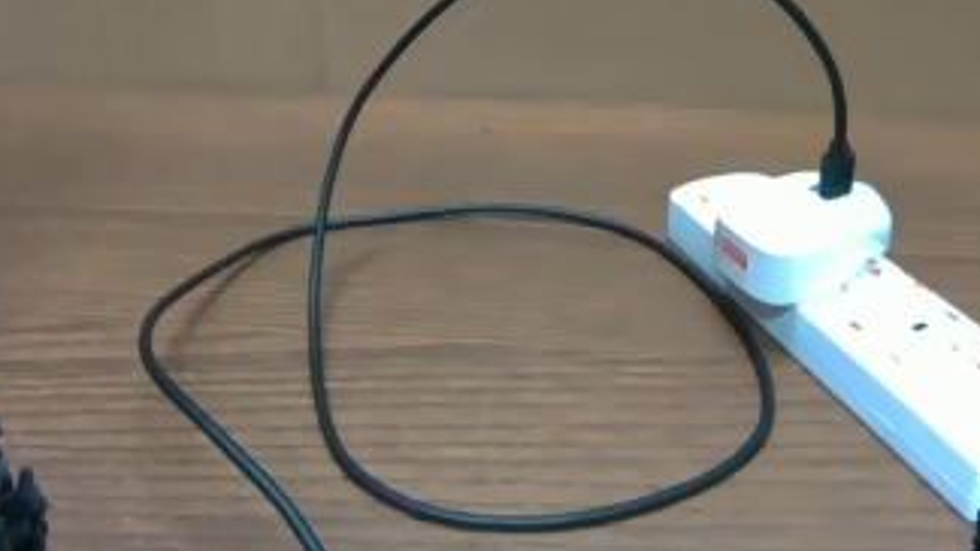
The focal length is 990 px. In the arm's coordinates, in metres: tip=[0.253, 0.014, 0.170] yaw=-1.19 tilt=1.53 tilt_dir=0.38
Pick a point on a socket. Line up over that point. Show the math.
Socket: at (905, 328)
Going straight down, the gripper lands: below the picture
Error right in the picture ≈ 0.144 m
Error up in the picture ≈ 0.240 m
Picture right, in the arm's axes = (cos(yaw), sin(yaw)) = (cos(-1.19), sin(-1.19)) = (0.372, -0.928)
Picture up, in the arm's axes = (-sin(yaw), cos(yaw)) = (0.928, 0.372)
Move = error right · picture right + error up · picture up = 0.144 · (0.372, -0.928) + 0.240 · (0.928, 0.372) = (0.276, -0.044) m
Target = tip + move = (0.253, 0.014) + (0.276, -0.044) = (0.529, -0.030) m
Length of the move = √(0.276² + (-0.044)²) = 0.279 m
Lined up before the move (within 0.02 m)? 0.279 ≥ 0.02, so no
